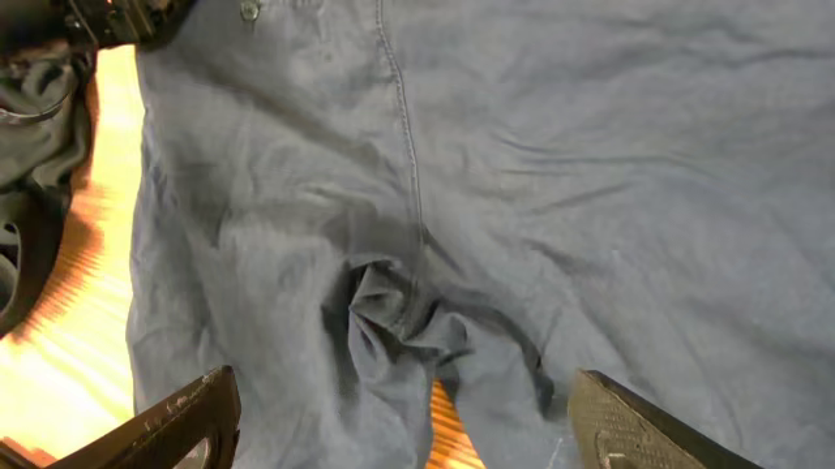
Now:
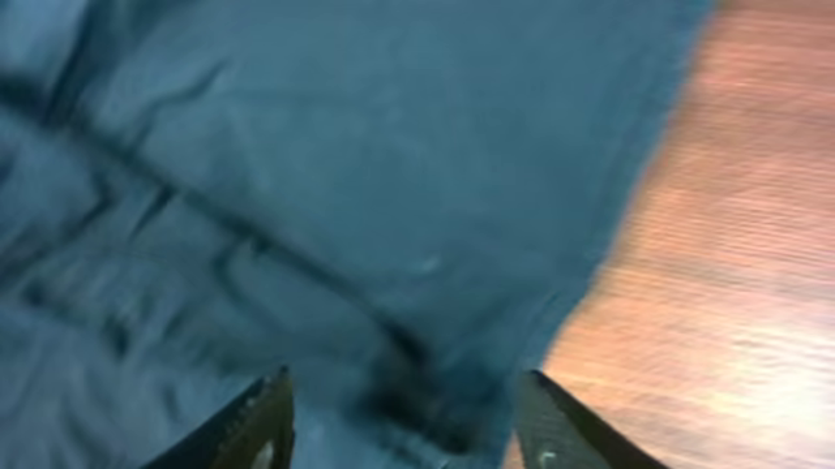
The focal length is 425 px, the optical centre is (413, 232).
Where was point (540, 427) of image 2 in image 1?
on the gripper
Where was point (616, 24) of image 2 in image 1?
out of view
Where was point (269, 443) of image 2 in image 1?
on the gripper
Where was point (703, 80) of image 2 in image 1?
out of view
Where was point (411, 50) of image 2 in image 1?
out of view
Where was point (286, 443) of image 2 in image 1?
on the gripper
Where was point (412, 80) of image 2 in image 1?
out of view
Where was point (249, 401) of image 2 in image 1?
on the gripper
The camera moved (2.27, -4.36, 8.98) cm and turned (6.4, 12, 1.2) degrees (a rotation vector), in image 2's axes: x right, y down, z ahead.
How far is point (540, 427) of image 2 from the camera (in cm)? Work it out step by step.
In image 1: it moves with the camera, so can't triangulate
Depth ≈ 7.9 cm
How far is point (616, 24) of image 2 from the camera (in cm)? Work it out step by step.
In image 1: out of view, so can't triangulate
Depth ≈ 16.3 cm
